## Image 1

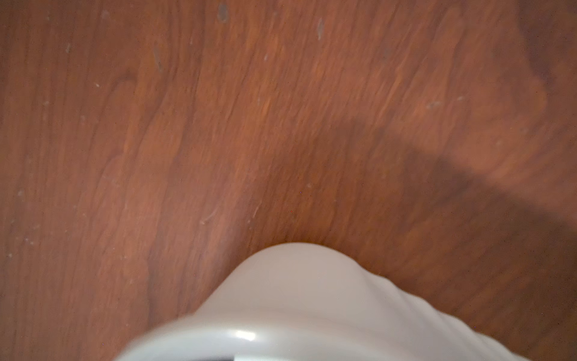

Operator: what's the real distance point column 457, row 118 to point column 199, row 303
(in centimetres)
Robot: The distance is about 14.5 centimetres.
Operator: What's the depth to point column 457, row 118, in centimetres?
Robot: Looks like 8.1 centimetres.
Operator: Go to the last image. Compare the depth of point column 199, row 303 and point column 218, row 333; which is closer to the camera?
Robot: Point column 218, row 333.
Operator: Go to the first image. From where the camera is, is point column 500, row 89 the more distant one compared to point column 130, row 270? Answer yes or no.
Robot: no
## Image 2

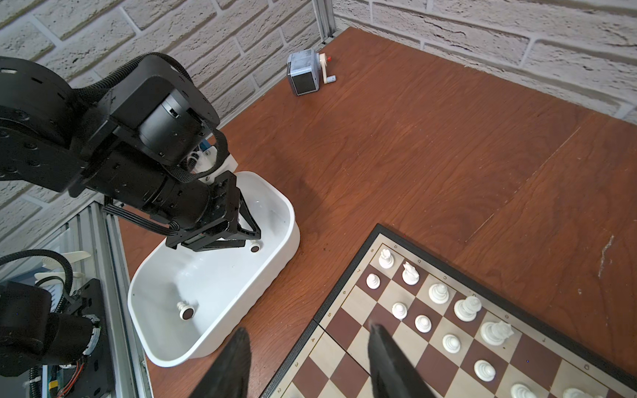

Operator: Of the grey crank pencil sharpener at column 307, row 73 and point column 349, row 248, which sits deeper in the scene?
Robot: I think the grey crank pencil sharpener at column 307, row 73.
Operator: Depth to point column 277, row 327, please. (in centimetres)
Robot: Maybe 32.9 centimetres.
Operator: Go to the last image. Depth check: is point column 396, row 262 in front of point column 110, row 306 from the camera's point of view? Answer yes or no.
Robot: yes
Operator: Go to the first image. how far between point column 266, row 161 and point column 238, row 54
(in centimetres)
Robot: 4.7 centimetres or so.
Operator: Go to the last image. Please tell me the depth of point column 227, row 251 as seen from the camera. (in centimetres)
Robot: The depth is 40.4 centimetres.
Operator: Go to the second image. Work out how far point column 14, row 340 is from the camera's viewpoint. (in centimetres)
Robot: The camera is 28.2 centimetres from point column 14, row 340.
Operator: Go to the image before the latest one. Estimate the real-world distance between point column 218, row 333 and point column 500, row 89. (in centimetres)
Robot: roughly 13.2 centimetres
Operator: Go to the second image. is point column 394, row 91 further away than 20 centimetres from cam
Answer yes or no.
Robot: yes
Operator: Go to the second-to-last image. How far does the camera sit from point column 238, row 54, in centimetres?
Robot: Around 9.2 centimetres.
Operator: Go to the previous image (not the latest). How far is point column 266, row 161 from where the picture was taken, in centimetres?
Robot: The camera is 9.6 centimetres from point column 266, row 161.
